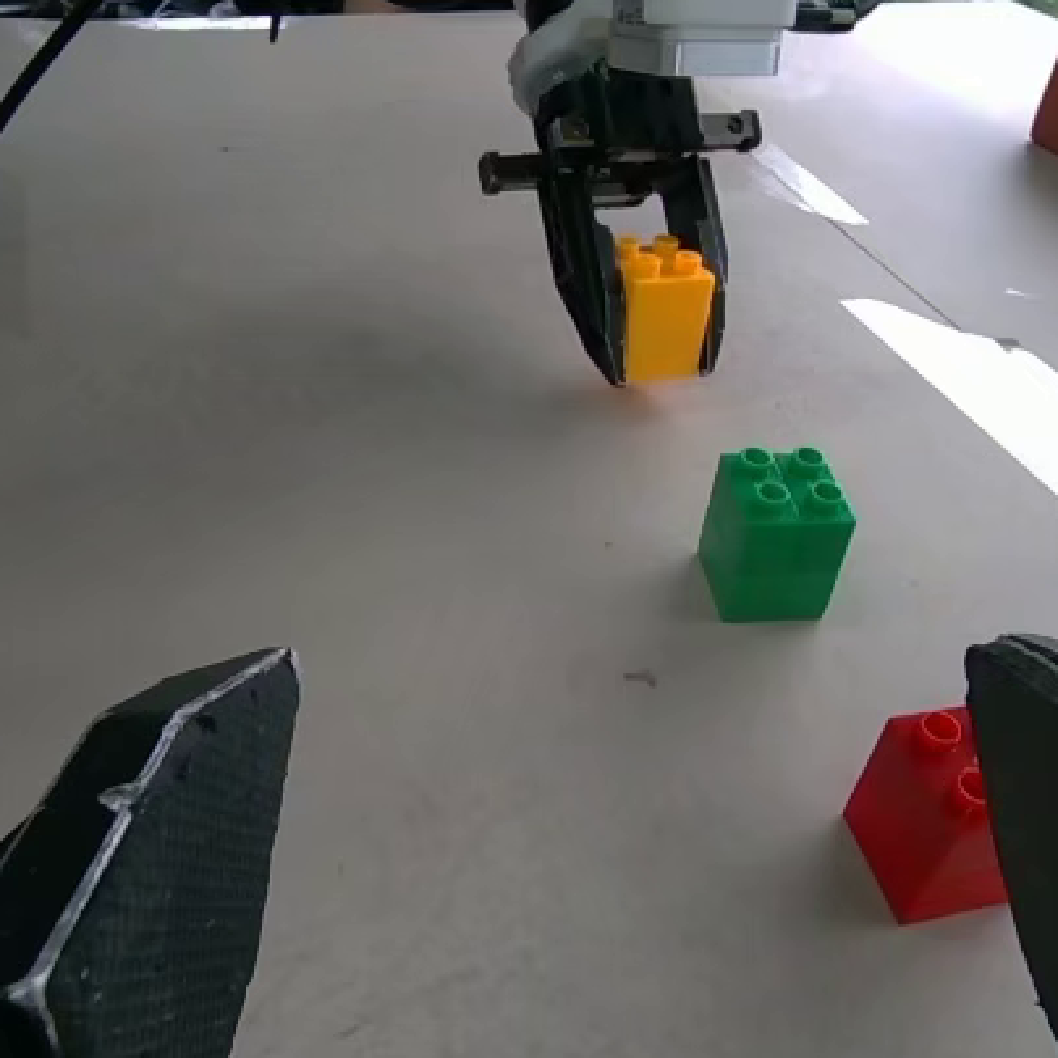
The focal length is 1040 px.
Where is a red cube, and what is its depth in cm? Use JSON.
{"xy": [915, 813], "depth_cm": 21.7}
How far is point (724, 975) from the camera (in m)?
0.21
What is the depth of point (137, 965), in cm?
6.6
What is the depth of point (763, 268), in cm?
45.9
